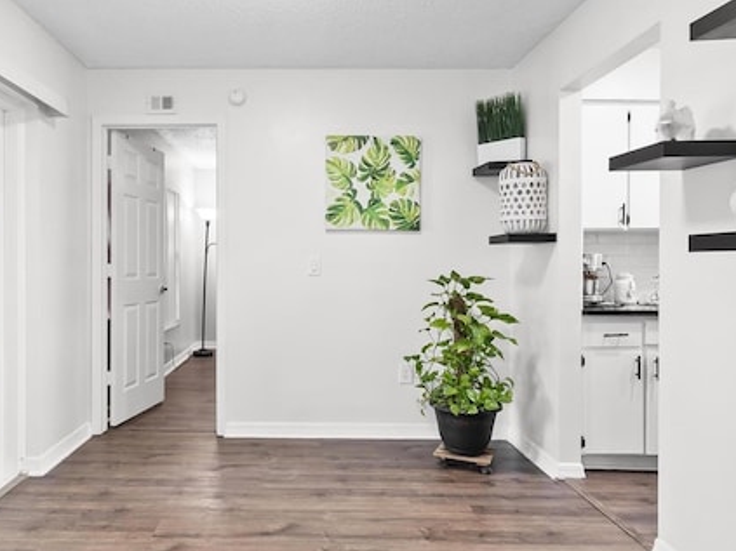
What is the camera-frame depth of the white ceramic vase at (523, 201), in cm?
335.2
